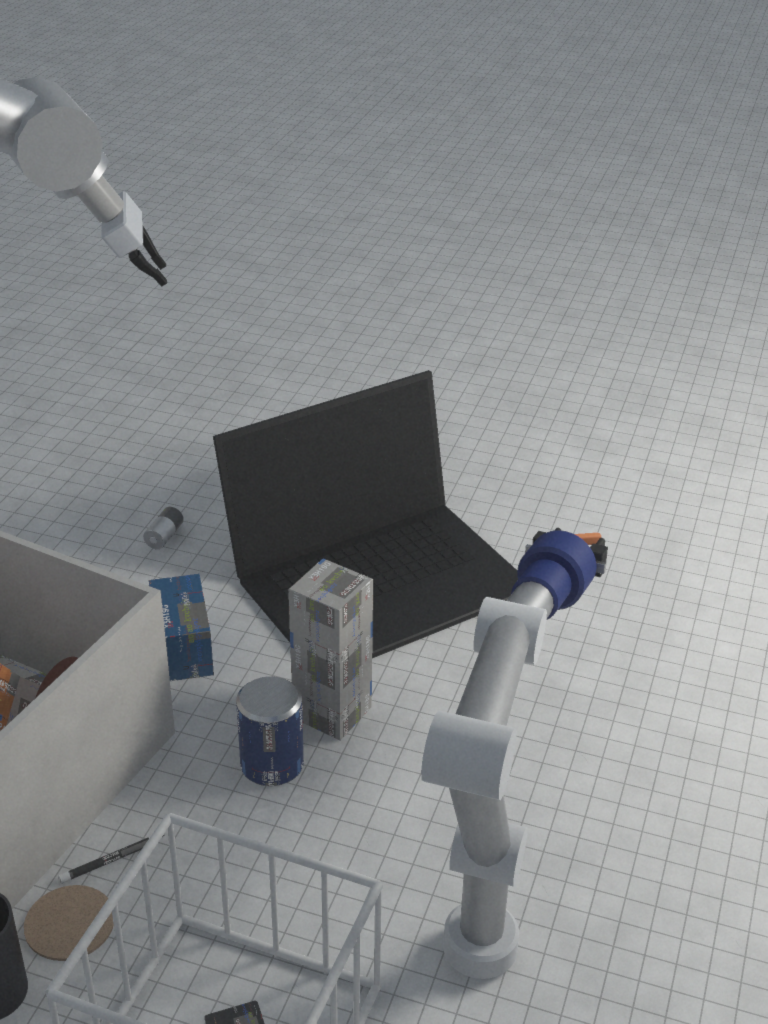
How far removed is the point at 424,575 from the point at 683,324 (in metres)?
0.898

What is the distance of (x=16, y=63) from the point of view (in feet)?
11.945

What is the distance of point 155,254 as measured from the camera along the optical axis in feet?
6.123

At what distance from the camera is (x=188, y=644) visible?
1.720 meters

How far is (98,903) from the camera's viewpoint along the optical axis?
1.467 meters

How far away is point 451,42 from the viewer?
3831mm

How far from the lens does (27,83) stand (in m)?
1.705

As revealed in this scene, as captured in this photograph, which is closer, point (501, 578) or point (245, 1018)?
point (245, 1018)

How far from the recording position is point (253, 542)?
1894 mm

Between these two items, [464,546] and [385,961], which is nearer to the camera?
[385,961]

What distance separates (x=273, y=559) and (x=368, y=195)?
4.265 feet

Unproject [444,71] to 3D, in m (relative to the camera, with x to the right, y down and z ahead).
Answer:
(0.157, -1.146, 3.636)

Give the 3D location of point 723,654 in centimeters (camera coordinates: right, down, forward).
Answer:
(43.9, 18.4, 180.5)

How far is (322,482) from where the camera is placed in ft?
6.309

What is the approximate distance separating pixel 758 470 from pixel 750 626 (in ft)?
1.248

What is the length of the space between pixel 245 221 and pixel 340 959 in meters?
1.930

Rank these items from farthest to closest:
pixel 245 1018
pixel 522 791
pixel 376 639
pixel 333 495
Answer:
1. pixel 333 495
2. pixel 376 639
3. pixel 522 791
4. pixel 245 1018
